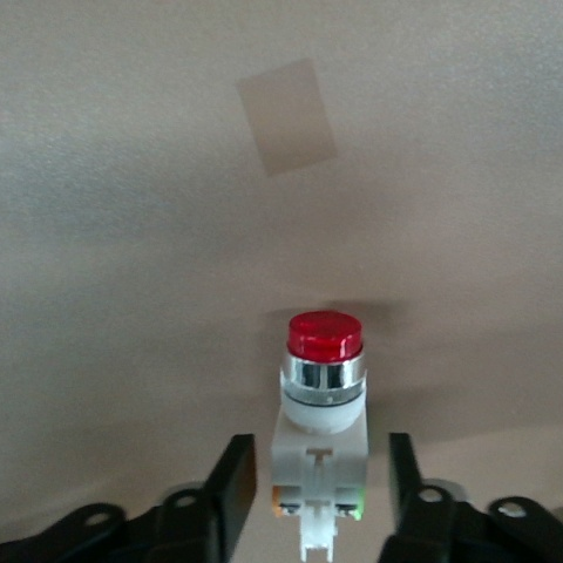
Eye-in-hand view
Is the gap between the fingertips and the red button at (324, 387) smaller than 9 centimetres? yep
